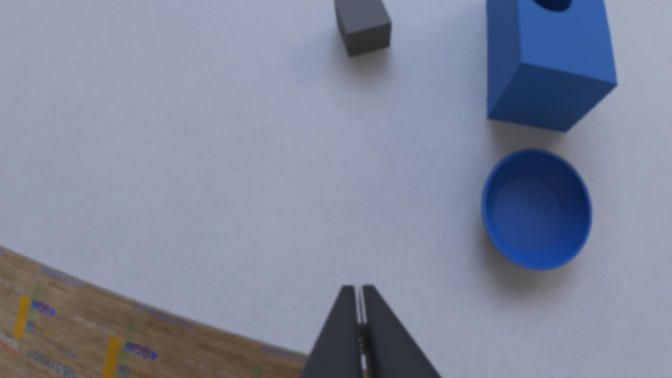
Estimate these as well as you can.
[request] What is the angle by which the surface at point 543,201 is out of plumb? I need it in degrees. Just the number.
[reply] 90
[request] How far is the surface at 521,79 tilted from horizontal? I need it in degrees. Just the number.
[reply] 90
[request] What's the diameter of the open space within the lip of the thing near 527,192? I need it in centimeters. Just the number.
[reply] 6
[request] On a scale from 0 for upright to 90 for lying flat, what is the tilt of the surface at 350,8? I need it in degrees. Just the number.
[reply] 90
